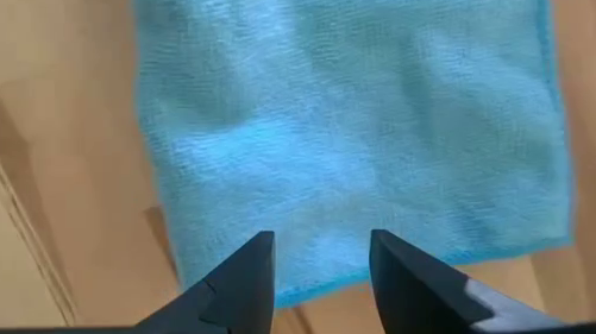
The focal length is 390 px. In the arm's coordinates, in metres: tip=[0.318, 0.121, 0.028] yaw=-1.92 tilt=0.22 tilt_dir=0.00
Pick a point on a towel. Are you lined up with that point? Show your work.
Towel: pixel (350, 109)
Spot straight below the gripper: (322, 216)
Error right in the picture ≈ 0.010 m
Error up in the picture ≈ 0.040 m
Picture right, in the arm's axes = (cos(yaw), sin(yaw)) = (cos(-1.92), sin(-1.92)) = (-0.342, -0.940)
Picture up, in the arm's axes = (-sin(yaw), cos(yaw)) = (0.940, -0.342)
Move = error right × picture right + error up × picture up = 0.010 × (-0.342, -0.940) + 0.040 × (0.940, -0.342) = (0.034, -0.023) m
Target = tip + move = (0.318, 0.121) + (0.034, -0.023) = (0.352, 0.098) m
Distance to move = √(0.034² + (-0.023)²) = 0.041 m
Lined up (within 0.02 m)? 0.041 ≥ 0.02, so no
